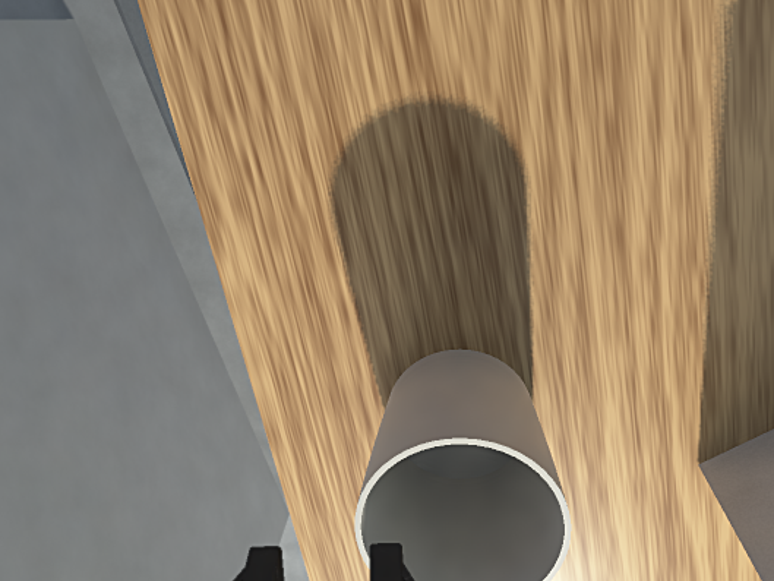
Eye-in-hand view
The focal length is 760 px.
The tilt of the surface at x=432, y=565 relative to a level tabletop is 87°.
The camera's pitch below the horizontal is 71°.
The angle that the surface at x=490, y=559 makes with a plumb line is 3°.
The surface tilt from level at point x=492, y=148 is 0°.
